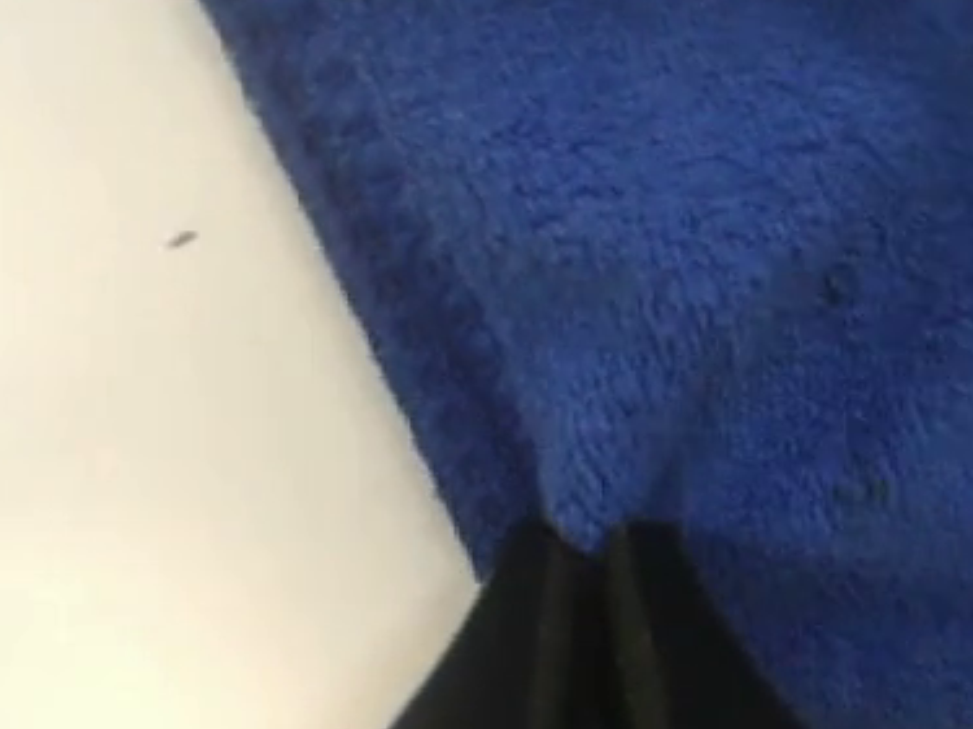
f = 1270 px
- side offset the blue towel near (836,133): 2.0 cm right
